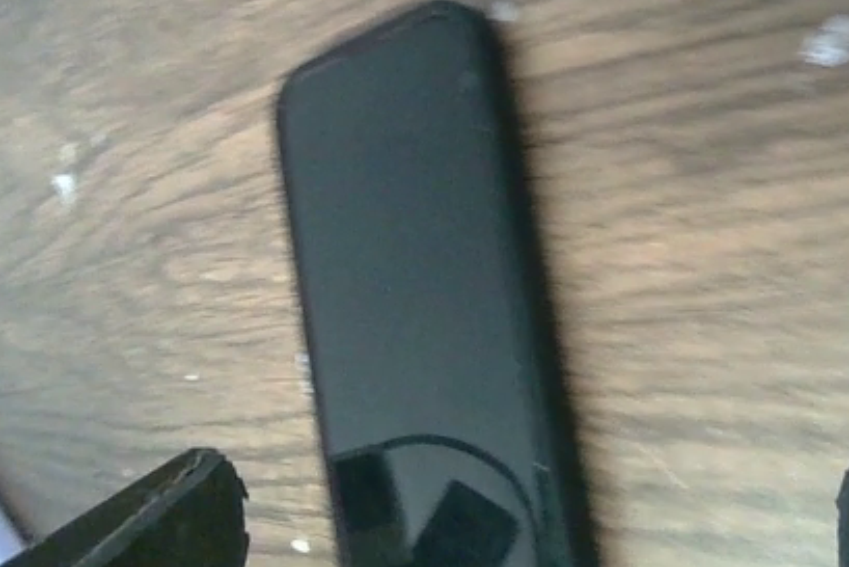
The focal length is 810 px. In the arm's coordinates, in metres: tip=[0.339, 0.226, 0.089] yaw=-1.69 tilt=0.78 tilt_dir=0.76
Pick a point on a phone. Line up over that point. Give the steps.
Phone: at (436, 374)
Going straight down, the gripper lands at: (775, 399)
Offset right in the image ≈ -0.076 m
Offset up in the image ≈ -0.002 m
Image right, in the arm's axes = (cos(yaw), sin(yaw)) = (cos(-1.69), sin(-1.69)) = (-0.119, -0.993)
Image up, in the arm's axes = (-sin(yaw), cos(yaw)) = (0.993, -0.119)
Move = offset right · image right + offset up · image up = -0.076 · (-0.119, -0.993) + (-0.002) · (0.993, -0.119) = (0.007, 0.076) m
Target = tip + move = (0.339, 0.226) + (0.007, 0.076) = (0.346, 0.302) m
Distance to move = √(0.007² + 0.076²) = 0.076 m
Lined up already (within 0.02 m)? 0.076 ≥ 0.02, so no
